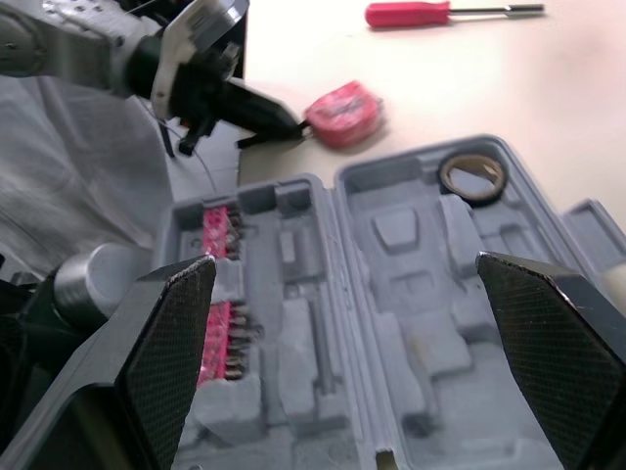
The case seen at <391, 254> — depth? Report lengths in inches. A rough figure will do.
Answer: 10in.
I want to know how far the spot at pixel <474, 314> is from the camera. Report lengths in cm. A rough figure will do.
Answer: About 21cm.
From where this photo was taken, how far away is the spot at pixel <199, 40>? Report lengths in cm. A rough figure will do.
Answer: Around 28cm.
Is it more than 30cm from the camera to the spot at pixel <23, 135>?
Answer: yes
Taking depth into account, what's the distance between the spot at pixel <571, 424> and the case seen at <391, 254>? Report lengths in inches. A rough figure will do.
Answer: It comes to 7in.
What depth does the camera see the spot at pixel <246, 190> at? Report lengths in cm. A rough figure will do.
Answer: 27cm, roughly.
